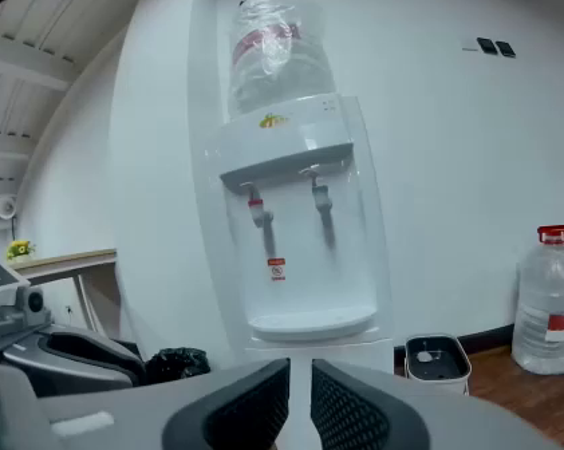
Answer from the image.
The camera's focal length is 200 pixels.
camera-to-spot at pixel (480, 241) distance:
529 mm
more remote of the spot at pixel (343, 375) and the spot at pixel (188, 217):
the spot at pixel (188, 217)
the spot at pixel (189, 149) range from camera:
642 mm
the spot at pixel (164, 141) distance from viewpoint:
681 mm
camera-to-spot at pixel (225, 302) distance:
618 mm
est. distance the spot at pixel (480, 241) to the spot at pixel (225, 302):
927 mm
